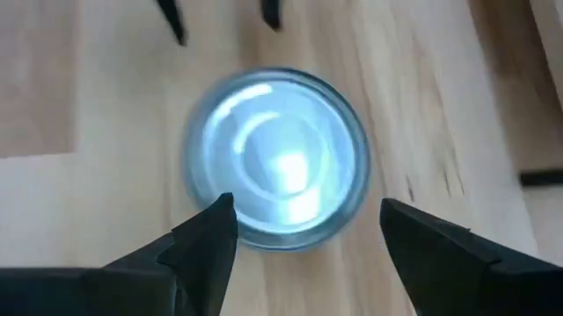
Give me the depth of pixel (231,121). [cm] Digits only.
12.6

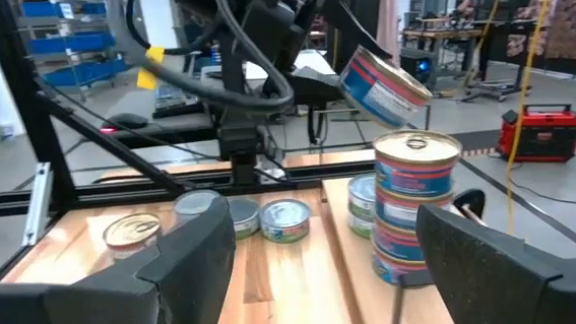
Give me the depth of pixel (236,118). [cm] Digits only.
64.4

